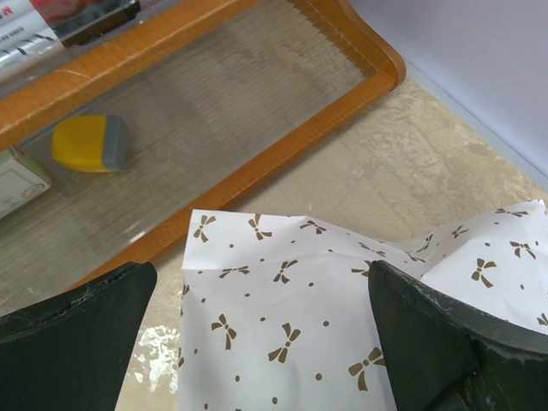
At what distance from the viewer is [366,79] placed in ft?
1.193

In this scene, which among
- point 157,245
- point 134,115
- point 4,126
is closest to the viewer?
point 4,126

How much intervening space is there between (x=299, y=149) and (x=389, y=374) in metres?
0.219

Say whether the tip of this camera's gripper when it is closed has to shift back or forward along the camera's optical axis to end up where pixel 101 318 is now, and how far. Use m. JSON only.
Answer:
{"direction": "back", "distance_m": 0.041}

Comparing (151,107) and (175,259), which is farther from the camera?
(151,107)

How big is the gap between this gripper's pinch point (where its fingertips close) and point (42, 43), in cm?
13.9

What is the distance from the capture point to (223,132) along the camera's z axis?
0.342 m

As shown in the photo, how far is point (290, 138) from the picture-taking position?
318mm

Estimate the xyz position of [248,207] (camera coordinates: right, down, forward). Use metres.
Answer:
(-0.022, 0.002, 0.320)

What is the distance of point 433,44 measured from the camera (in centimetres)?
36.7

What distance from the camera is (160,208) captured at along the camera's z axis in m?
0.316

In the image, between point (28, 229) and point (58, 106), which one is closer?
point (58, 106)

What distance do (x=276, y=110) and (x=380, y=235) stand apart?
0.495ft

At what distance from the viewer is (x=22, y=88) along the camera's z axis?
0.548ft

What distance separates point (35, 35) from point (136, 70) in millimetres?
44

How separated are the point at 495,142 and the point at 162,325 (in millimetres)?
351

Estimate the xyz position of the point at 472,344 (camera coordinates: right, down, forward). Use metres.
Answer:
(0.040, 0.028, 0.073)

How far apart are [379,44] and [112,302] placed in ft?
1.027

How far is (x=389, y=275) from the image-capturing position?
0.125 metres

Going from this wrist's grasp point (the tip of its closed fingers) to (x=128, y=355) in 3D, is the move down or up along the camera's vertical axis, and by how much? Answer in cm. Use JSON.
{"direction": "down", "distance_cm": 2.7}

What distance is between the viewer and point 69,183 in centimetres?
31.7

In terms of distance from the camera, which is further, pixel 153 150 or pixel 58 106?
pixel 153 150

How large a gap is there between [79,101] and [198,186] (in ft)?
0.518

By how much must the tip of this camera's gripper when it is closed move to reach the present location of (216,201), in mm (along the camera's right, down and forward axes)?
(-40, -28, 148)

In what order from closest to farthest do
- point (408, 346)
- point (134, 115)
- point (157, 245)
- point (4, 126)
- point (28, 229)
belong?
1. point (408, 346)
2. point (4, 126)
3. point (157, 245)
4. point (28, 229)
5. point (134, 115)

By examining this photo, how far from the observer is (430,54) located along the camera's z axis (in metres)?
0.377

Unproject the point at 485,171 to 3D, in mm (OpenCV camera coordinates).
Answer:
(198, -32, 342)
